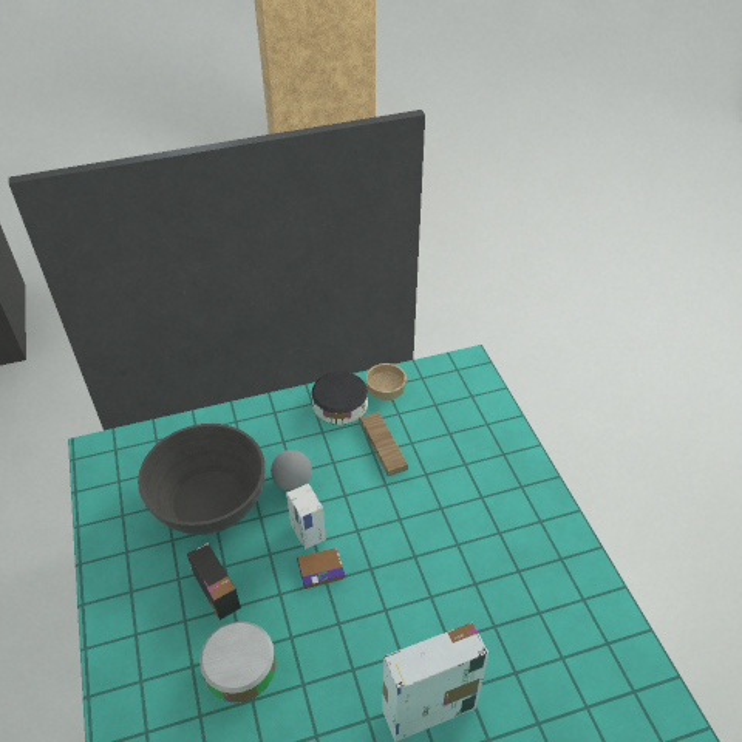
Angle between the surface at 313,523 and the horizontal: 90°
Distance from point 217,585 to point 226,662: 9.3 centimeters
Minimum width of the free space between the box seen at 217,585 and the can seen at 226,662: 2.4 centimeters
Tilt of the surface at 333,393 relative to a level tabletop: 0°
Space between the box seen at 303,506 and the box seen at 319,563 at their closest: 1.3 centimeters
